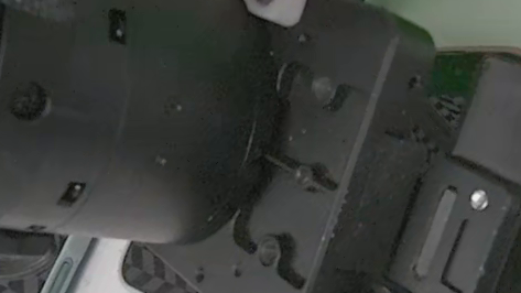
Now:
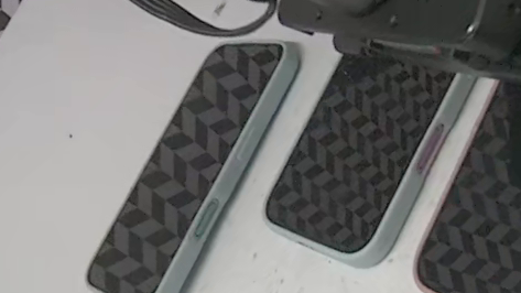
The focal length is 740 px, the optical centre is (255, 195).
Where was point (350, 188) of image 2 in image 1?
hidden
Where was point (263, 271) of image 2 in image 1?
out of view
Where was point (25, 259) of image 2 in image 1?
out of view
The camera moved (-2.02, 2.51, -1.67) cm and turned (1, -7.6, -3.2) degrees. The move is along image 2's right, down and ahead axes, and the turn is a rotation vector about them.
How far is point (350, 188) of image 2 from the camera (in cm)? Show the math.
In image 1: hidden, so can't triangulate
Estimated depth: about 29.4 cm
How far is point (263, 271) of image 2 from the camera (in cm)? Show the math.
In image 1: out of view, so can't triangulate
Estimated depth: about 31.5 cm
